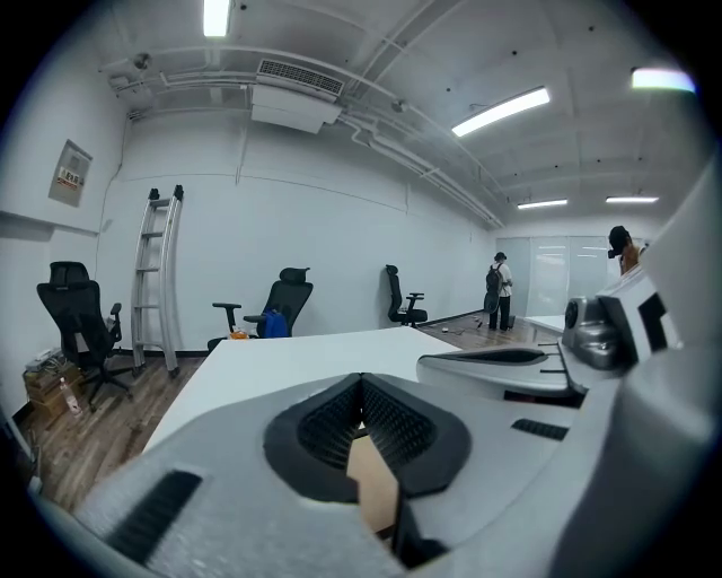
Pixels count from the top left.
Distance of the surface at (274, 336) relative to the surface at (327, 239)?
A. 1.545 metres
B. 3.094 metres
A

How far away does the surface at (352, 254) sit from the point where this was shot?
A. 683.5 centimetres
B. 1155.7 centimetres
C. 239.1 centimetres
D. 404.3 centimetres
C

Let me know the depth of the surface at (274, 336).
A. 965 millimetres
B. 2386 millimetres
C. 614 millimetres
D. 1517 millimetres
A

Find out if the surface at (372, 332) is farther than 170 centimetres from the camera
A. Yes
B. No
B

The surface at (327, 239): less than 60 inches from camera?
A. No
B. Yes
A

